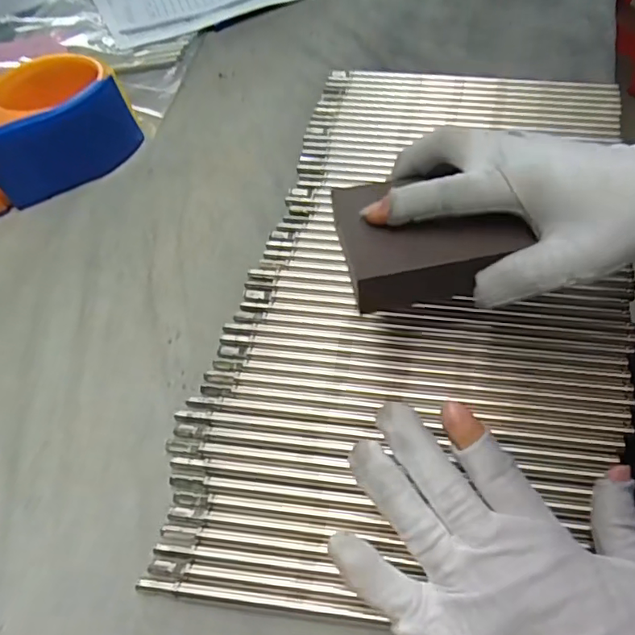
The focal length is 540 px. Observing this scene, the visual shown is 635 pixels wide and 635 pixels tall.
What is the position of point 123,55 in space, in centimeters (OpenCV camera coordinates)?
(-16.8, -23.6, 50.0)

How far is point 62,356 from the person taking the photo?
359 mm

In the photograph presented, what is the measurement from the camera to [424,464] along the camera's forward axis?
0.240 m

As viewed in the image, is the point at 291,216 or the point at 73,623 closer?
the point at 73,623

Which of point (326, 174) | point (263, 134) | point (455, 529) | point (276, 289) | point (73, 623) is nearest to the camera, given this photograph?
point (455, 529)

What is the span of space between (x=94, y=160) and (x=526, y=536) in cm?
38.4

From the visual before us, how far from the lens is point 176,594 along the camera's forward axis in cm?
27.8

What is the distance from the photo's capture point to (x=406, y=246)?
24.4cm

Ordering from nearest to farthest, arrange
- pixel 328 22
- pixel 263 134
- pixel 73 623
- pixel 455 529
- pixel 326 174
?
pixel 455 529, pixel 73 623, pixel 326 174, pixel 263 134, pixel 328 22

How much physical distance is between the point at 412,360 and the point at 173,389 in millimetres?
139

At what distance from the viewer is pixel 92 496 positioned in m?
0.309

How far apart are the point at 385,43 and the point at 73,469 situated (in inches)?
15.47

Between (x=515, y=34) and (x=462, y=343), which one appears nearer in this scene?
(x=462, y=343)

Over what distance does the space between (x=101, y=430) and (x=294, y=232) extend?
6.34 inches

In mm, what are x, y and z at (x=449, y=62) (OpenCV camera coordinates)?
(115, -223, 440)

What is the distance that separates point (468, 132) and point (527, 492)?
0.561 feet

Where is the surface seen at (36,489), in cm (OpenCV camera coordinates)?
(-14.0, 8.7, 31.6)

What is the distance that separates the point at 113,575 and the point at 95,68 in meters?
0.349

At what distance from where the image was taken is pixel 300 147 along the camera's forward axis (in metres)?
0.411

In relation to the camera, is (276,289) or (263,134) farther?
(263,134)

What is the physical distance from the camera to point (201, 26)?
50.7 cm

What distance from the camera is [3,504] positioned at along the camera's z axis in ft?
1.035

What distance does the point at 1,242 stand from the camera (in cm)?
41.6
